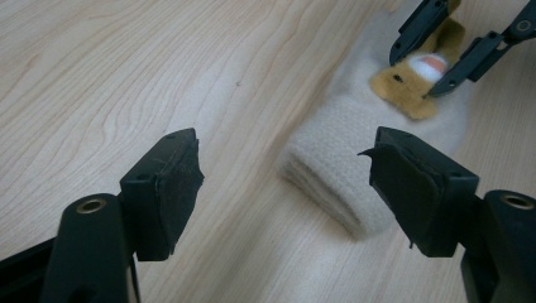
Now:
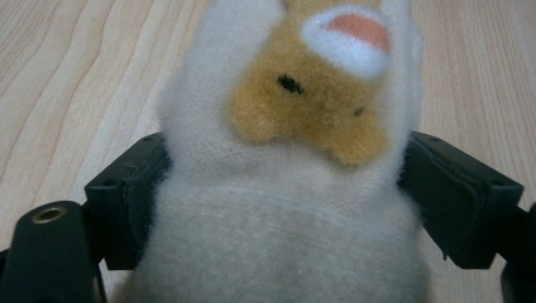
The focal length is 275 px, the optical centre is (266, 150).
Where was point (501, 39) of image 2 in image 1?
[519, 115]
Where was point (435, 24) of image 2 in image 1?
[483, 90]
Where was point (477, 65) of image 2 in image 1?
[497, 122]
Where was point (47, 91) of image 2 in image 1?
[267, 42]
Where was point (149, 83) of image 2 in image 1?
[318, 59]
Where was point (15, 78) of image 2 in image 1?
[253, 30]
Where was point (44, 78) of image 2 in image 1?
[267, 35]
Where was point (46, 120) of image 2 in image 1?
[265, 57]
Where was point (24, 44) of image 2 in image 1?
[259, 13]
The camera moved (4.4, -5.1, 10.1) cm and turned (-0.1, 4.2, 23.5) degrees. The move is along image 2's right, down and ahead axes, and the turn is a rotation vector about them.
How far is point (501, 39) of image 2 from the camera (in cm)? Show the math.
Match in image 1: (519, 115)
Lens distortion: small
With the camera's turn undone = (519, 115) rotated by (0.1, -4.2, -23.5) degrees = (452, 28)
Parallax in x = 452 − 501 = -49 px
Pixels from centre = 452 − 266 = 186 px
Depth = (focal length × move right − pixels from centre × move ahead) / parallax = (275 × 4.4 − 186 × 10.1) / (-49) = (1210 − 1878.6) / (-49) = -668.6 / (-49) = 13.6 cm
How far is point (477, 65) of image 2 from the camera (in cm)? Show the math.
Match in image 1: (497, 122)
Lens distortion: small
With the camera's turn undone = (497, 122) rotated by (0.1, -4.2, -23.5) degrees = (437, 42)
Parallax in x = 437 − 477 = -40 px
Pixels from centre = 437 − 266 = 171 px
Depth = (focal length × move right − pixels from centre × move ahead) / parallax = (275 × 4.4 − 171 × 10.1) / (-40) = (1210 − 1727.1) / (-40) = -517.1 / (-40) = 12.9 cm
